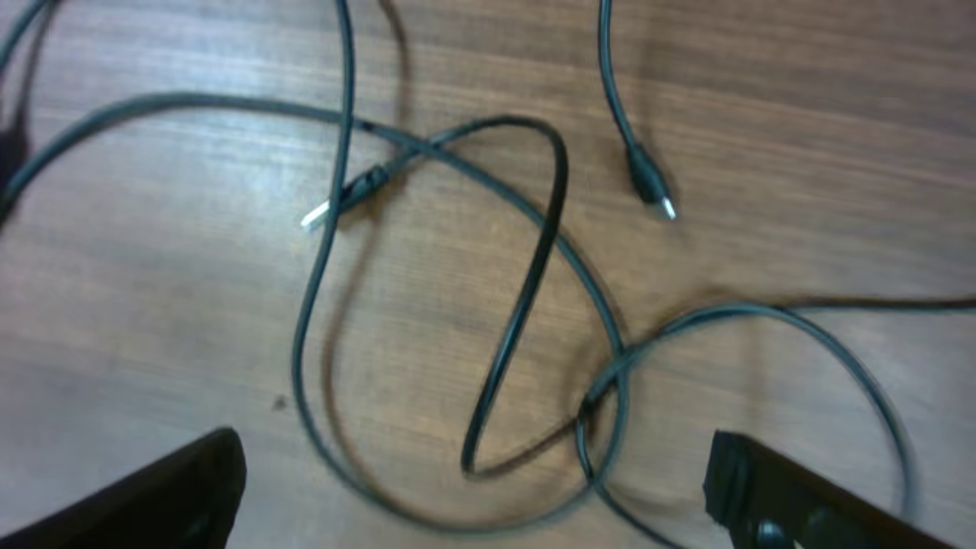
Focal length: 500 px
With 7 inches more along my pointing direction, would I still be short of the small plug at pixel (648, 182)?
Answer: no
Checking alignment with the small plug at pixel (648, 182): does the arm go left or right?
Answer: My answer: right.
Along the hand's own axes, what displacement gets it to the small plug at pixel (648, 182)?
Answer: It's 2.3 inches right, 1.1 inches up and 3.9 inches forward in the gripper's frame.
